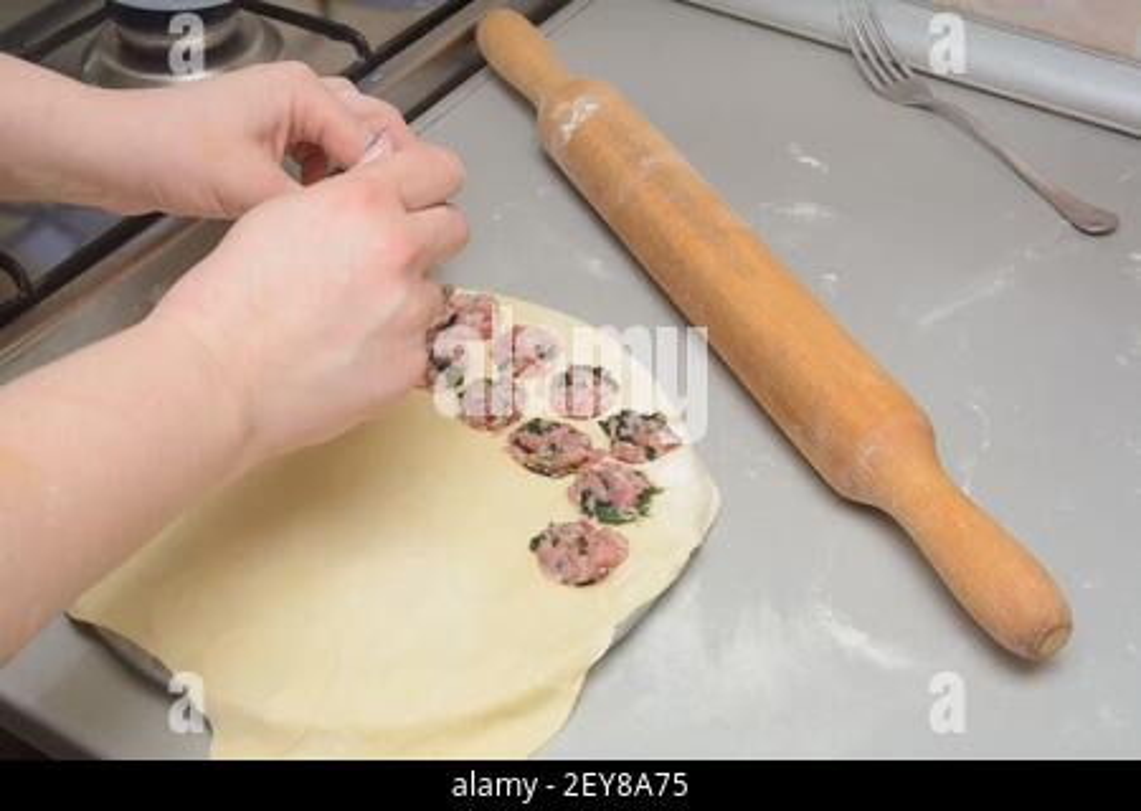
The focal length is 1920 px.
### Does the fork handle at [1033, 178] fall at a range of less than 63 inches from the camera? (yes/no)
Yes

### What's the 3D distance the wooden rolling pin at [779, 340] to the fork handle at [1033, 178], in inches?
10 inches

### distance from camera to the raw ground meat at [579, 553], in inches?
32 inches

### If I'm looking through this camera, how far away is the point at [148, 657], in inches?
31 inches

### What's the as-the-crow-flies distance from the raw ground meat at [579, 553] to the point at [77, 642], in inches?
8 inches

### What's the straight distance from the pasta dough at [396, 584] over to the point at [442, 439], in inches?
3 inches

### Find the distance between the point at [148, 657] and the point at [376, 363]. Use inches.
6 inches

### For this image, determine the depth of the pasta dough at [396, 584]. Use inches.
32 inches

